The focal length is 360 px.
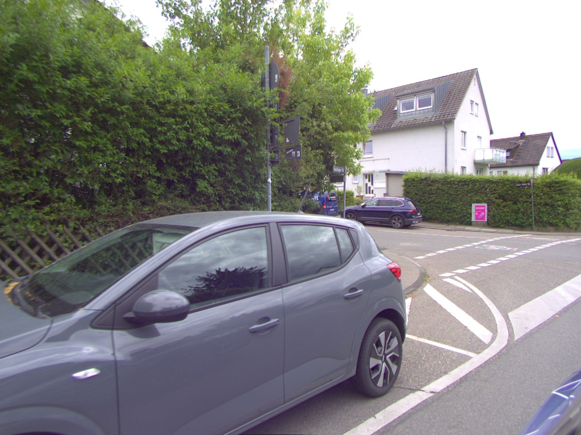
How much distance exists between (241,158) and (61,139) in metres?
2.95

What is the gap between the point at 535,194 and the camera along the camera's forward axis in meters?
20.4

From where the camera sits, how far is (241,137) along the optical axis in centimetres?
641

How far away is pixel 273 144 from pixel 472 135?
29.0m

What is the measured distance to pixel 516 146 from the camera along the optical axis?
169ft

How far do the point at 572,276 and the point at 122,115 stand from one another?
32.1ft

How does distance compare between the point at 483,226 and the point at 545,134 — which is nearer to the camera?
the point at 483,226

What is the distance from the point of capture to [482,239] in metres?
15.2

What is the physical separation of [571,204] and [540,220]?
2.00 metres

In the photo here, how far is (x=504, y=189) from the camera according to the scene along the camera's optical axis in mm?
20736

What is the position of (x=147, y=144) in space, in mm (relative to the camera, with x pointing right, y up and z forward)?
(-2053, 1009, 5063)

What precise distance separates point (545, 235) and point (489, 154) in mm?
15706

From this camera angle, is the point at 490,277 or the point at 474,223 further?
the point at 474,223

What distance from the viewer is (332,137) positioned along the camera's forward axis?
1034cm

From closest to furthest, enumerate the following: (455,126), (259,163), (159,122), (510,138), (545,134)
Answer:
1. (159,122)
2. (259,163)
3. (455,126)
4. (545,134)
5. (510,138)

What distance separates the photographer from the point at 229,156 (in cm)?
622

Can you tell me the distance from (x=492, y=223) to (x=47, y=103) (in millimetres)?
22404

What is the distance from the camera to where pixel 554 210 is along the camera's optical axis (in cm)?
2056

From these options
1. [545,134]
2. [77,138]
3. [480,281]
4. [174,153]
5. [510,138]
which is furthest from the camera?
[510,138]

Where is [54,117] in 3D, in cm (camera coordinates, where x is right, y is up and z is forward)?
(-300, 123, 443)

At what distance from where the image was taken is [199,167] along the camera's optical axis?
6080 millimetres

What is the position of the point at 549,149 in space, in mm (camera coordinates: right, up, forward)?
(34822, 8825, 50125)

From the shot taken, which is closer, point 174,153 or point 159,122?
point 159,122
